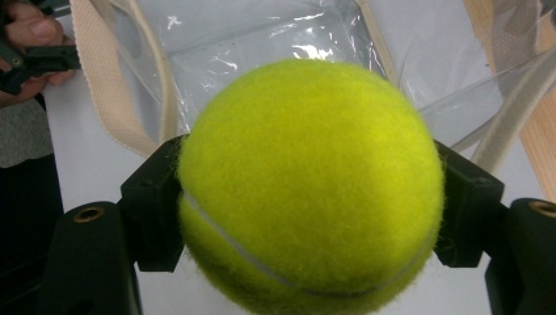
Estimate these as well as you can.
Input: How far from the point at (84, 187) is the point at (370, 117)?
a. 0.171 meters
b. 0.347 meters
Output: b.
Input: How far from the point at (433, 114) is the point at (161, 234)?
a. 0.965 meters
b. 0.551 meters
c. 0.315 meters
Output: c.
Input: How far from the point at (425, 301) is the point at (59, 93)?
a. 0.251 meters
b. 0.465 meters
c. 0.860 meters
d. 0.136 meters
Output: b.
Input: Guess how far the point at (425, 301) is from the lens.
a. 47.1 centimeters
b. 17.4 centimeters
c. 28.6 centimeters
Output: c.
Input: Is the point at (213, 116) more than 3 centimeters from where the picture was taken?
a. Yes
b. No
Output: a.
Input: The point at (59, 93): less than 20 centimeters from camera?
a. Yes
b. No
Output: b.
